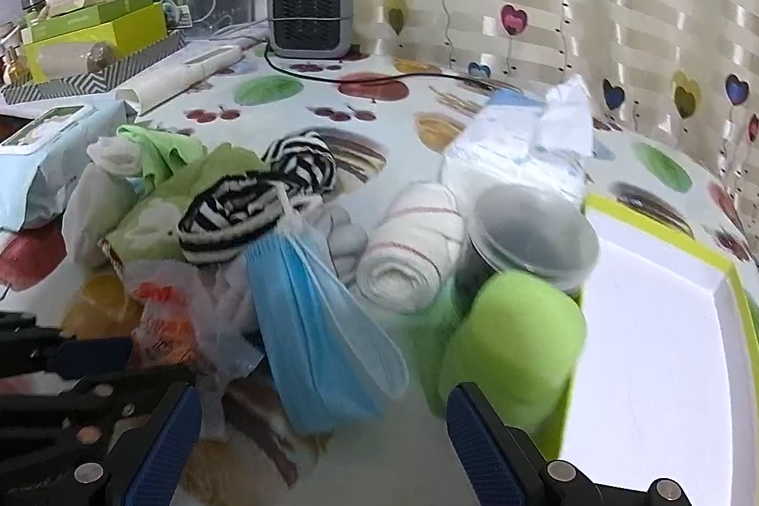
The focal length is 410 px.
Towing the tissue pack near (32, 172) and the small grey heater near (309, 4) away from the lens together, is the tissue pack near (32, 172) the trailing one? yes
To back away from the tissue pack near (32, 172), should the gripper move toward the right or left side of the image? right
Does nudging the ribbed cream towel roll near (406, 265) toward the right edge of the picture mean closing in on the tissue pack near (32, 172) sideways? no
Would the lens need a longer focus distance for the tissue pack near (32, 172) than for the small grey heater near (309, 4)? no
